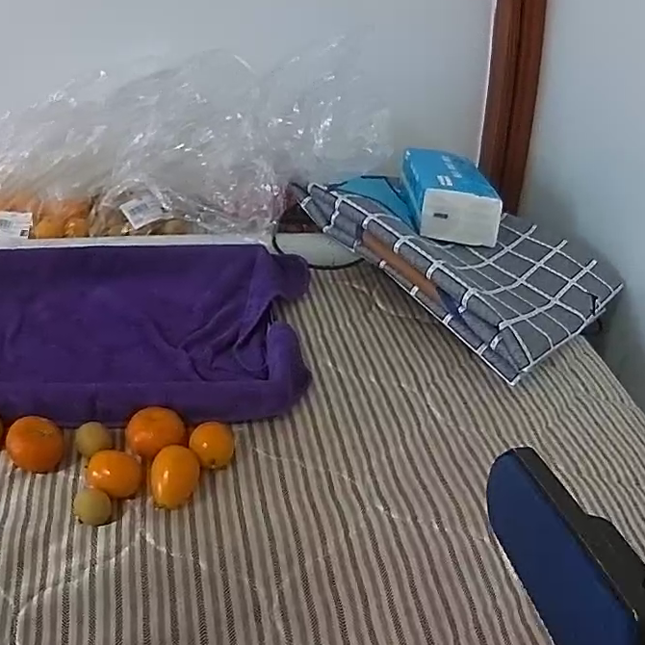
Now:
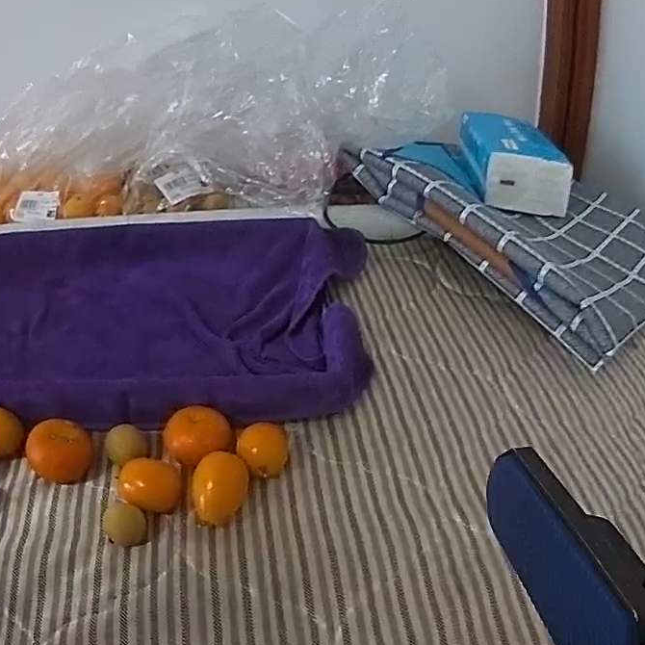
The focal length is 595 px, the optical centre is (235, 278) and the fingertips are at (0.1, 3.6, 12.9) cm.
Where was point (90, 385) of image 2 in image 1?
[61, 388]
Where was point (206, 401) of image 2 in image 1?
[164, 403]
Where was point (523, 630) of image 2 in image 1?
[437, 603]
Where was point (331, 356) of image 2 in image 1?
[273, 367]
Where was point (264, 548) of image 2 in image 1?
[212, 527]
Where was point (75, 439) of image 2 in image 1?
[49, 434]
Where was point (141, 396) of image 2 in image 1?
[107, 398]
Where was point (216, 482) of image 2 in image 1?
[171, 472]
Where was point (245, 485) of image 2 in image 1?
[196, 475]
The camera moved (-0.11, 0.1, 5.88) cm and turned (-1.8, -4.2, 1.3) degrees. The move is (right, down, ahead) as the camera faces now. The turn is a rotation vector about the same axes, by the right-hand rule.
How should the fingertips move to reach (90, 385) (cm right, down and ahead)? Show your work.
In image 1: (61, 388)
Lens distortion: too large to triangulate
Estimated depth ≈ 36.4 cm
Right of the camera ≈ -9.2 cm
Down from the camera ≈ 6.8 cm
Offset = (right, down, depth) − fingertips = (-9.2, 6.8, 36.4) − (0.1, 3.6, 12.9) = (-9.3, 3.2, 23.5) cm
Between the fingers? no
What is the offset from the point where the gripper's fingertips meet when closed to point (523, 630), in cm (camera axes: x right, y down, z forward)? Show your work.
In image 1: (437, 603)
Lens distortion: too large to triangulate
Estimated depth ≈ 23.7 cm
Right of the camera ≈ 14.6 cm
Down from the camera ≈ 17.9 cm
Offset = (right, down, depth) − fingertips = (14.6, 17.9, 23.7) − (0.1, 3.6, 12.9) = (14.5, 14.3, 10.8) cm
Between the fingers? no
